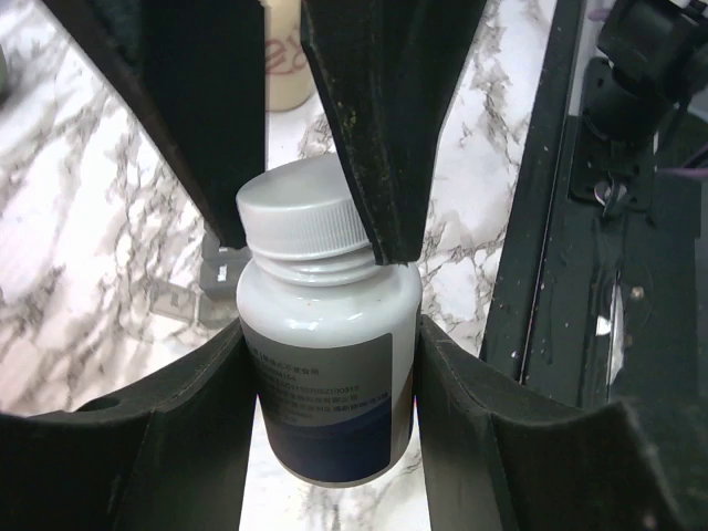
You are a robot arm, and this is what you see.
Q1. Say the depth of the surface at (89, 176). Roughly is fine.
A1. It's roughly 44 centimeters from the lens.

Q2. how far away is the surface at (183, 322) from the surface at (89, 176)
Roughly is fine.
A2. It's about 21 centimeters.

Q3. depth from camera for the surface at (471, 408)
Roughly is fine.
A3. It's roughly 7 centimeters from the lens.

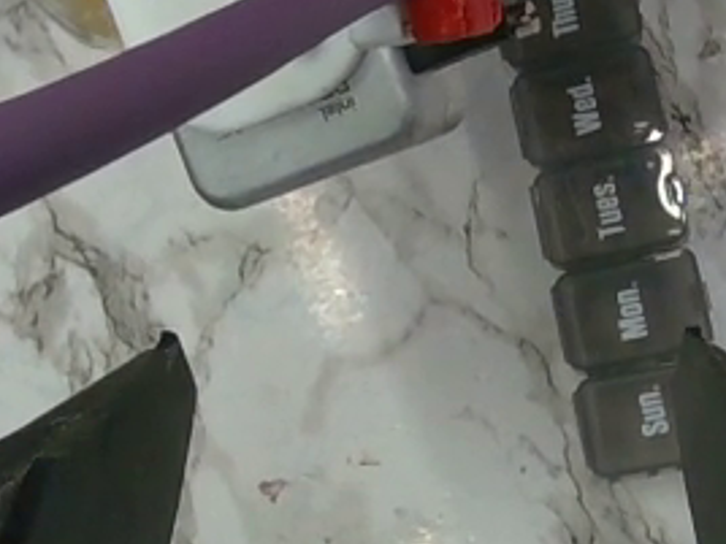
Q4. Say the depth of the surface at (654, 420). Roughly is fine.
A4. It's roughly 27 centimeters from the lens.

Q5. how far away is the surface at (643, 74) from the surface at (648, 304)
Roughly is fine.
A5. It's about 6 centimeters.

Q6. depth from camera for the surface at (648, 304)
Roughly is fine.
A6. It's roughly 28 centimeters from the lens.

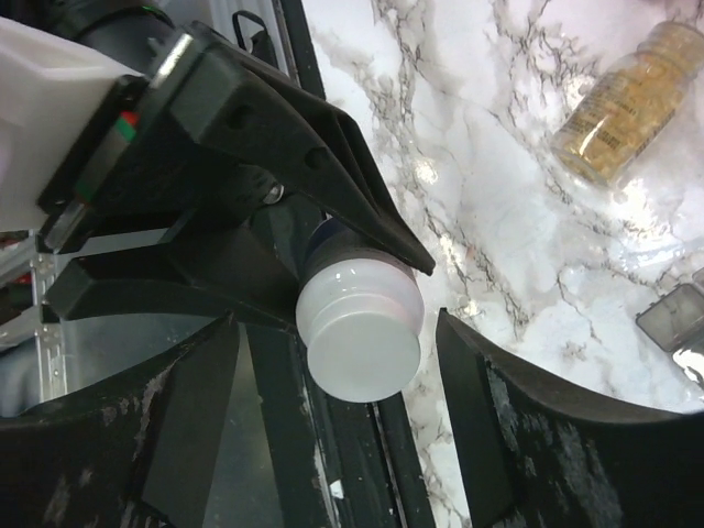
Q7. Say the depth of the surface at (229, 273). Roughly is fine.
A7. It's roughly 18 centimeters from the lens.

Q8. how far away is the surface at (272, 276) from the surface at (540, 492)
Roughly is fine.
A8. It's about 15 centimeters.

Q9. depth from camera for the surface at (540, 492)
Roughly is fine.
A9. It's roughly 7 centimeters from the lens.

